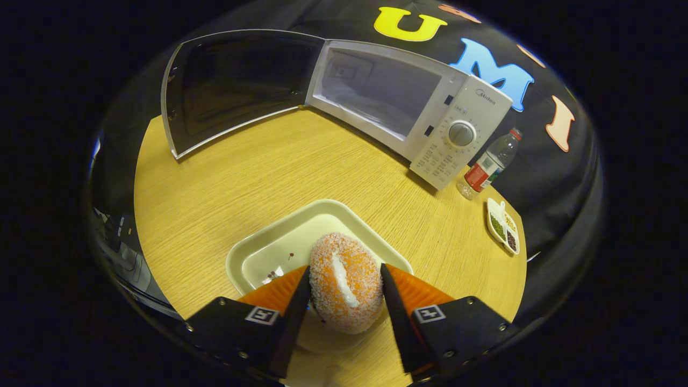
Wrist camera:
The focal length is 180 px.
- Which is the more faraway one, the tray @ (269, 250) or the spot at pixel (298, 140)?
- the spot at pixel (298, 140)
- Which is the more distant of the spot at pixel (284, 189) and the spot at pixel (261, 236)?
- the spot at pixel (284, 189)
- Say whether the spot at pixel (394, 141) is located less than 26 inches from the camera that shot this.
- yes
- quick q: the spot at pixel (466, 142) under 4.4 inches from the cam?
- no
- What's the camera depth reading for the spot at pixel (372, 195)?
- 9.3 inches
